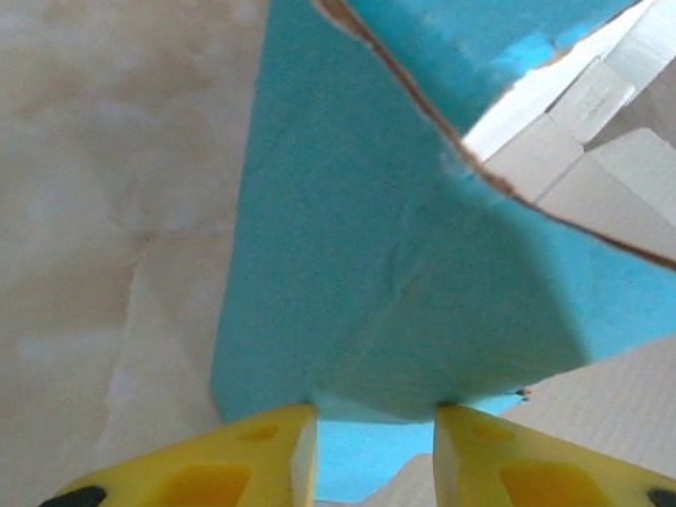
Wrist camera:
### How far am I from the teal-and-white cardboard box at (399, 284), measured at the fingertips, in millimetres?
40

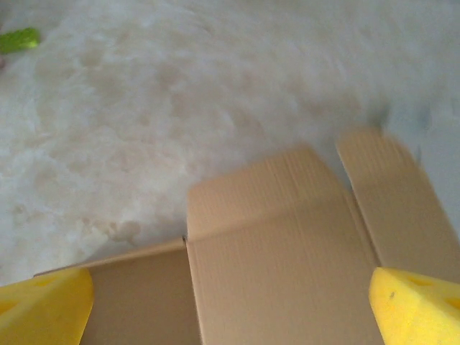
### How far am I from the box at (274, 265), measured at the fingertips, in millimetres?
142

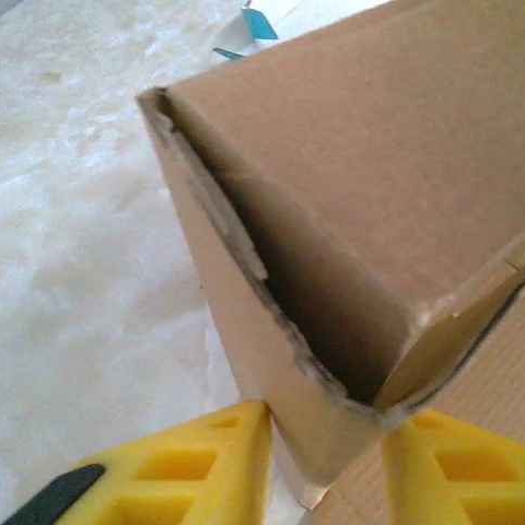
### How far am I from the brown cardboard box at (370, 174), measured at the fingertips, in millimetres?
63

